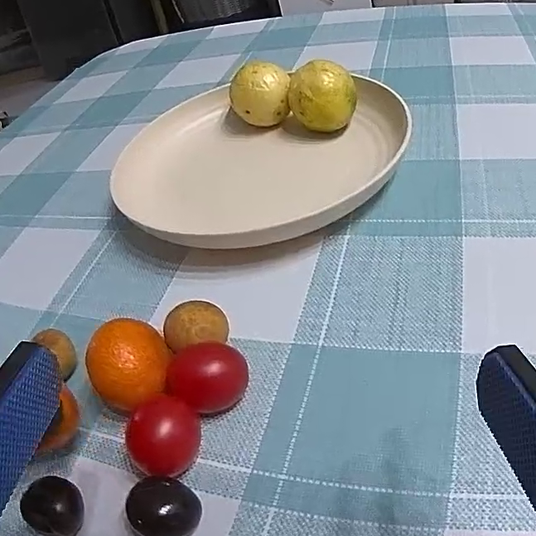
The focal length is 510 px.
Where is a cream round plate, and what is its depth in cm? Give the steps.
Position in the image: (201, 177)
Edge pixels: (111, 175), (402, 154)
Span in the image = √((402 − 111)² + (175 − 154)²) = 292 px
Physical span ≈ 18.8 cm
Distance = focal length × physical span ÷ span in the image = 510 × 18.8 ÷ 292 = 32.8 cm
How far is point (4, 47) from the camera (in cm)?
236.7
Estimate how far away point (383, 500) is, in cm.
15.3
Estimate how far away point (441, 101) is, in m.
0.364
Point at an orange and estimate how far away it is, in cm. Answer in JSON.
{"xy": [127, 356], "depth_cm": 19.0}
